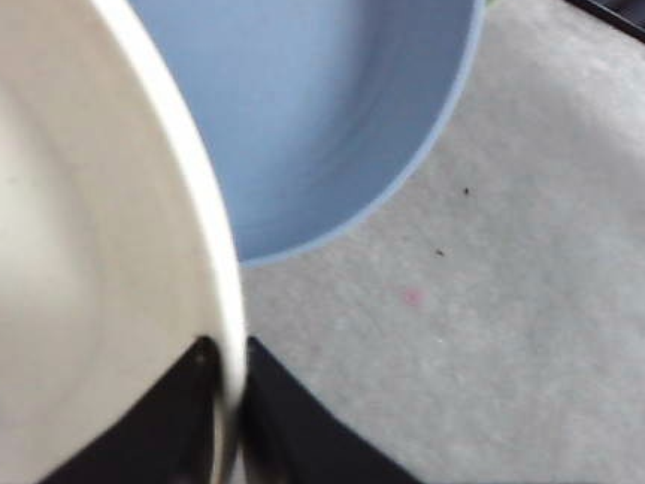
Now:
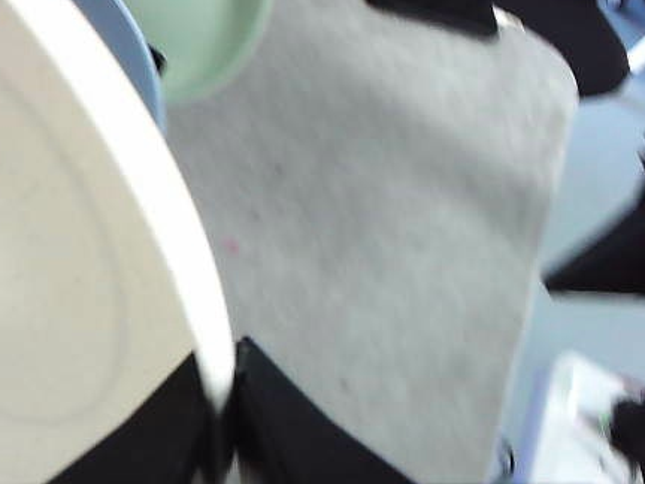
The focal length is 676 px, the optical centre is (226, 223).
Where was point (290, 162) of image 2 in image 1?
[479, 181]
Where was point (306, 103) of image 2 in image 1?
[493, 105]
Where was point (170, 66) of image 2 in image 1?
hidden
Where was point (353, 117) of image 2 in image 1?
[549, 133]
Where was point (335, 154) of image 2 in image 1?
[532, 180]
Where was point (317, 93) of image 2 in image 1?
[505, 94]
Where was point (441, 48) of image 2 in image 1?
[636, 63]
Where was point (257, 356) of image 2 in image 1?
on the gripper
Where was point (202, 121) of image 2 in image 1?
hidden
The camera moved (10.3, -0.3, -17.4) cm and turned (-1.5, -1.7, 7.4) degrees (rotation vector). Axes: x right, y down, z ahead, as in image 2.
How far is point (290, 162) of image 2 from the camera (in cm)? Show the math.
Match in image 1: (479, 181)
Lens distortion: small
Corrected for the turn = (479, 181) rotated by (1.5, 1.7, -7.4) degrees = (494, 129)
Disparity in x = 494 − 290 = 204 px
Pixels from centre = 494 − 226 = 268 px
Depth = (focal length × move right − pixels from centre × move ahead) ÷ disparity = (676 × 10.3 − 268 × (-17.4)) ÷ 204 = (6962.8 − (-4663.2)) ÷ 204 = 11626 ÷ 204 = 57.0 cm
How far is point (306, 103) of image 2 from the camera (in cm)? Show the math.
Match in image 1: (493, 105)
Lens distortion: small
Corrected for the turn = (493, 105) rotated by (1.5, 1.7, -7.4) degrees = (499, 50)
Disparity in x = 499 − 306 = 193 px
Pixels from centre = 499 − 226 = 273 px
Depth = (focal length × move right − pixels from centre × move ahead) ÷ disparity = (676 × 10.3 − 273 × (-17.4)) ÷ 193 = (6962.8 − (-4750.2)) ÷ 193 = 11713 ÷ 193 = 60.7 cm
